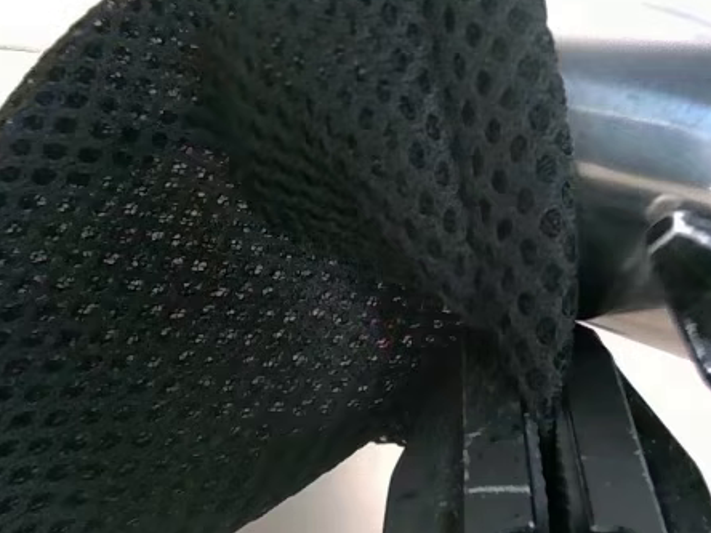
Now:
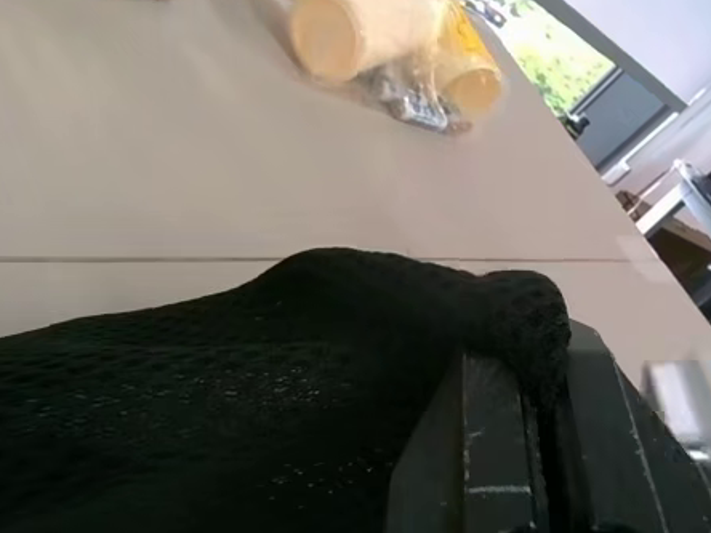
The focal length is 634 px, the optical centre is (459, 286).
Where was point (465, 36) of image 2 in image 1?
out of view
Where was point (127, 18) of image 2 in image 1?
out of view
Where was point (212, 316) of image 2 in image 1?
on the gripper
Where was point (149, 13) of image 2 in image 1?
out of view
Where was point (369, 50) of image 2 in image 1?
out of view
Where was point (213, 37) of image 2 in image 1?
out of view
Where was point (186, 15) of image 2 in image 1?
out of view
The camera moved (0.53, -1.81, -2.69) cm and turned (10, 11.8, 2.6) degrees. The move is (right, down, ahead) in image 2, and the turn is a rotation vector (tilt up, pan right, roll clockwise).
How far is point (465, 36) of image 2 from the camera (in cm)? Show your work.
Same point in image 1: out of view, so can't triangulate
Depth by eye ≈ 41.7 cm
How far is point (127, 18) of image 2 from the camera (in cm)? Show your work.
Same point in image 1: out of view, so can't triangulate
Depth by eye ≈ 27.3 cm
